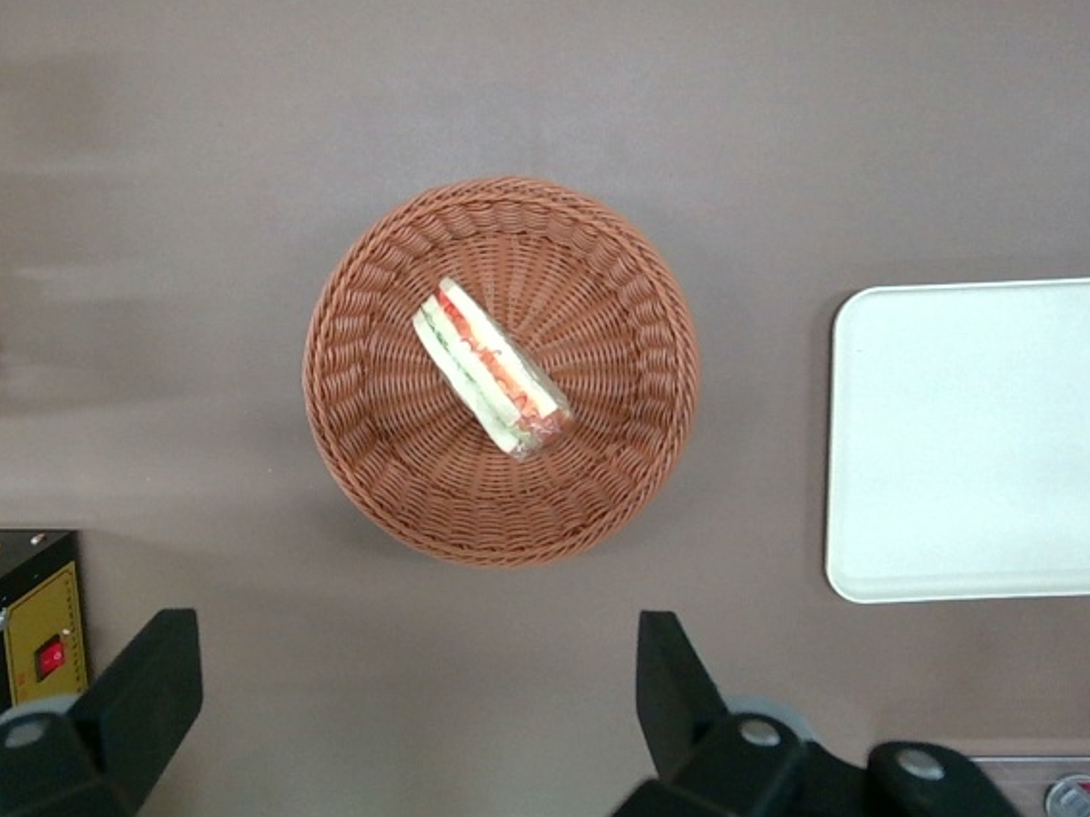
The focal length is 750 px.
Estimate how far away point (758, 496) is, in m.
0.62
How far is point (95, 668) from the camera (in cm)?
65.5
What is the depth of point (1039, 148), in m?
0.57
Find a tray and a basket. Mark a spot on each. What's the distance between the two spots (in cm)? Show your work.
Tray: pixel (960, 412), depth: about 60.4 cm
Basket: pixel (558, 268), depth: about 58.1 cm
Offset in the image plane: about 35.0 cm
Depth offset = 60.4 - 58.1 = 2.3 cm
Total distance = sqrt(offset in the image plane^2 + depth offset^2) = sqrt(35.0^2 + 2.3^2) = 35.1 cm
